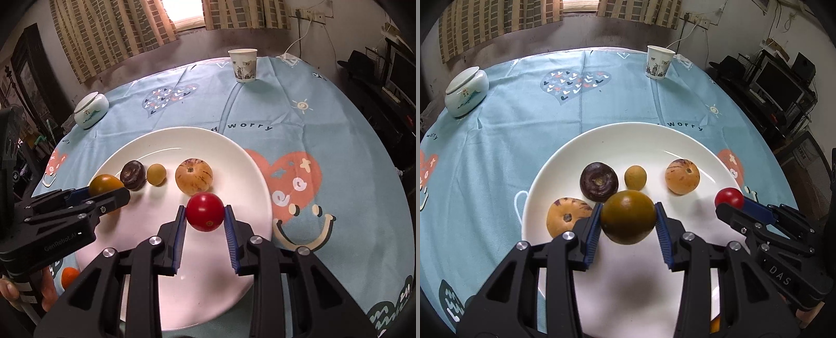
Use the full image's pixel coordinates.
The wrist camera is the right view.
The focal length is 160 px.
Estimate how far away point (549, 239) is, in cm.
13.0
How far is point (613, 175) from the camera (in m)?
0.17
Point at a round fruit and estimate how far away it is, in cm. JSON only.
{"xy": [628, 217], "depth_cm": 9.5}
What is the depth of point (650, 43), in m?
0.81
